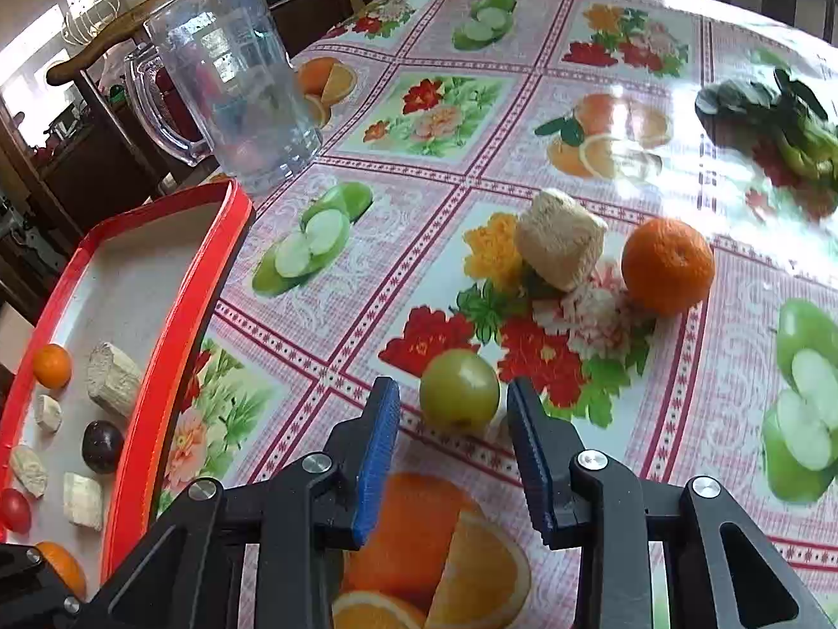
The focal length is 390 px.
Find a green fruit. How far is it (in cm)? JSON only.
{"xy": [460, 388], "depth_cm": 11.3}
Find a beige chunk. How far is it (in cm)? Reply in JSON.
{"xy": [559, 238], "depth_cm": 13.8}
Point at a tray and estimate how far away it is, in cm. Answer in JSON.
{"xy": [138, 284], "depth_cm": 21.3}
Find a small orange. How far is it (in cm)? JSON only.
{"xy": [668, 267], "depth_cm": 11.8}
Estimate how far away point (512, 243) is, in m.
0.172
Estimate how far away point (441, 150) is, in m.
0.227
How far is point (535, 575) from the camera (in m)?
0.092
